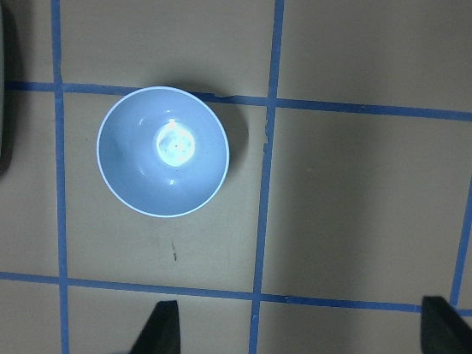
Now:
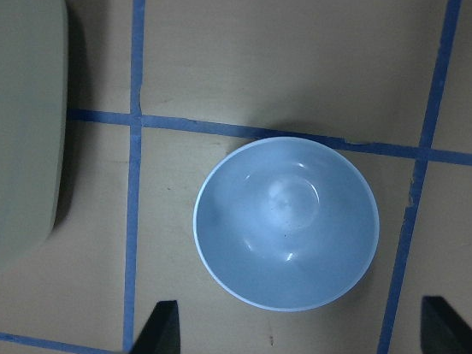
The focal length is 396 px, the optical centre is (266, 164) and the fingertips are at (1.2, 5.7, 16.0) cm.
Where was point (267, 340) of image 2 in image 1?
[171, 257]
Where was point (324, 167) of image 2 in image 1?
[193, 112]
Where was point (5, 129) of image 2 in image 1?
out of view
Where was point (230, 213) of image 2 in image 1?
[130, 151]
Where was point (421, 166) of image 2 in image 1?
[271, 111]
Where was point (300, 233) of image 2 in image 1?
[183, 164]
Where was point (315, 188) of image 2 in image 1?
[190, 129]
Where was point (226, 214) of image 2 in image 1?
[126, 152]
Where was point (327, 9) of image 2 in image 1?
out of view
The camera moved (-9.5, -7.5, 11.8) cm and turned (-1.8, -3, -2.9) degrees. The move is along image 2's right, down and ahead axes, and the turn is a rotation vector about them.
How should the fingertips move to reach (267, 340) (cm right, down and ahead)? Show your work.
Same point in image 1: (171, 257)
Lens distortion: small
With the camera's turn undone = (171, 257) rotated by (1.8, 3, 2.9) degrees = (189, 239)
Disparity in y = 239 - 340 = -101 px
Pixels from centre = 239 - 164 = 75 px
Depth = (focal length * move down - pixels from centre * move ahead) / disparity = (396 * (-7.5) - 75 * 11.8) / (-101) = (-2970 - 885) / (-101) = -3855 / (-101) = 38.2 cm
Right of the camera = (x - centre x) * depth / focal length = (267 - 266) * 38.2 / 396 = 0.1 cm
Down from the camera = (y - centre y) * depth / focal length = (340 - 164) * 38.2 / 396 = 17.0 cm
From the fingertips = (right, down, depth) - fingertips = (0.1, 17.0, 38.2) - (1.2, 5.7, 16.0) = (-1.1, 11.3, 22.2) cm
Between the fingers? no
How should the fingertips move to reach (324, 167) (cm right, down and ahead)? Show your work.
Same point in image 1: (193, 112)
Lens distortion: small
With the camera's turn undone = (193, 112) rotated by (1.8, 3, 2.9) degrees = (217, 97)
Disparity in x = 217 - 324 = -107 px
Pixels from centre = 217 - 266 = -49 px
Depth = (focal length * move right - pixels from centre * move ahead) / disparity = (396 * (-9.5) - (-49) * 11.8) / (-107) = (-3762 - (-578.2)) / (-107) = -3183.8 / (-107) = 29.8 cm
Right of the camera = (x - centre x) * depth / focal length = (324 - 266) * 29.8 / 396 = 4.4 cm
Down from the camera = (y - centre y) * depth / focal length = (167 - 164) * 29.8 / 396 = 0.2 cm
From the fingertips = (right, down, depth) - fingertips = (4.4, 0.2, 29.8) - (1.2, 5.7, 16.0) = (3.2, -5.5, 13.8) cm
Between the fingers? no
